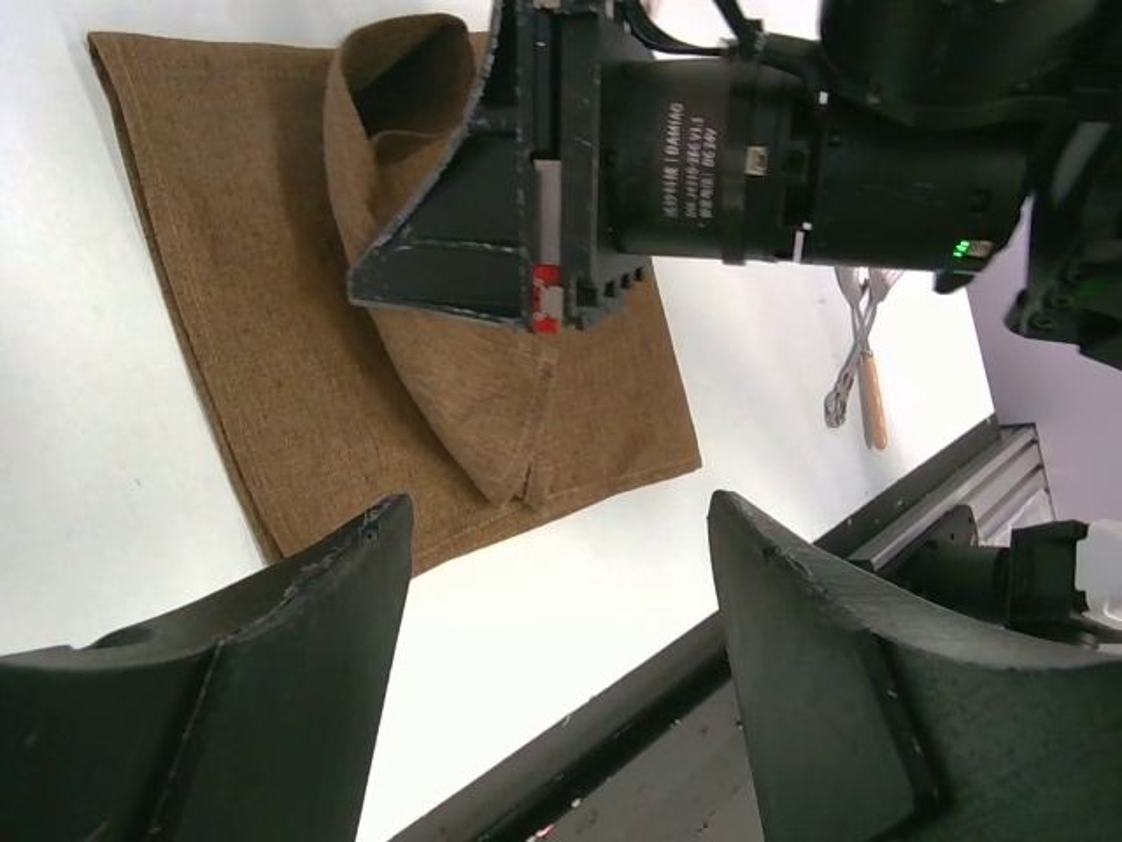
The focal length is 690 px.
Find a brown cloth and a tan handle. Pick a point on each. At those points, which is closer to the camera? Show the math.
Brown cloth: at (340, 407), depth: about 29.3 cm
Tan handle: at (870, 381), depth: about 54.6 cm
Depths: 29.3 < 54.6
Closer to the camera: brown cloth
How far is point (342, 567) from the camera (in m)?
0.105
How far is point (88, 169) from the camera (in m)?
0.249
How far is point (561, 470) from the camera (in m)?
0.353
